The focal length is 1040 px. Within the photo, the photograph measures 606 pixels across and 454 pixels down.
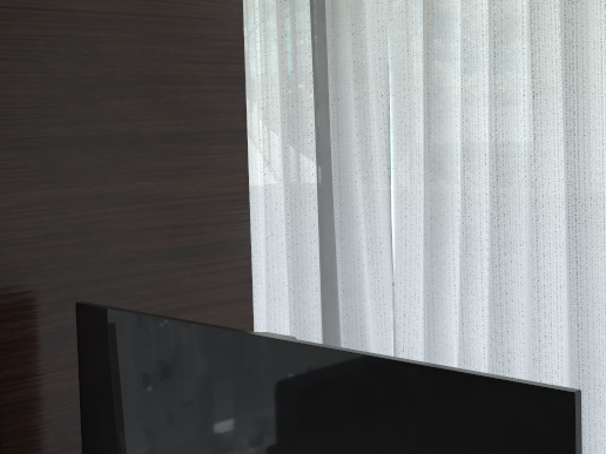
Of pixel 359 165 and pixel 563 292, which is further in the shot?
pixel 359 165

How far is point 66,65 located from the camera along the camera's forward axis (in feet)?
7.83

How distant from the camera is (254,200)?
12.7 ft

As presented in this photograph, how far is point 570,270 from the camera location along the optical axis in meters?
2.95

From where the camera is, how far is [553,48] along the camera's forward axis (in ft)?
9.86

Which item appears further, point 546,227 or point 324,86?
point 324,86

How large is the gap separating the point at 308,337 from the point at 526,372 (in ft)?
2.87

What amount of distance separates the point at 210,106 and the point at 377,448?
1243 millimetres

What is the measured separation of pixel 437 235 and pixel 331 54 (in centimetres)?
71

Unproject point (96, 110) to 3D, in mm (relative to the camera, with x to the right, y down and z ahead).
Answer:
(-495, -279, 2456)

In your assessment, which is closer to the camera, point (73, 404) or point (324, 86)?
point (73, 404)

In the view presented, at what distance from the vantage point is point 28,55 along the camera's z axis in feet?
7.59

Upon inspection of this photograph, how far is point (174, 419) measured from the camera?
2122mm

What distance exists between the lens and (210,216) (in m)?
2.74

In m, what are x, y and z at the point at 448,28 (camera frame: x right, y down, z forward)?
(0.45, -0.61, 3.20)

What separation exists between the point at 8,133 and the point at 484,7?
61.0 inches

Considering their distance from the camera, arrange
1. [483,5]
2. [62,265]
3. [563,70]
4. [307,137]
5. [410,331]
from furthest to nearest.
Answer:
[307,137], [410,331], [483,5], [563,70], [62,265]

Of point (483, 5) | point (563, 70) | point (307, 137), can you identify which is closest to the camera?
point (563, 70)

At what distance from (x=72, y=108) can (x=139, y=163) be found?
0.24m

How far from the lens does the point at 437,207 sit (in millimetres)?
3252

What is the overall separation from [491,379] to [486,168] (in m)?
1.69

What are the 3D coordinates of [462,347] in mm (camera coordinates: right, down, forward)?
(490, 372, 3262)

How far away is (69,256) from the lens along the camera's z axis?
7.95 feet
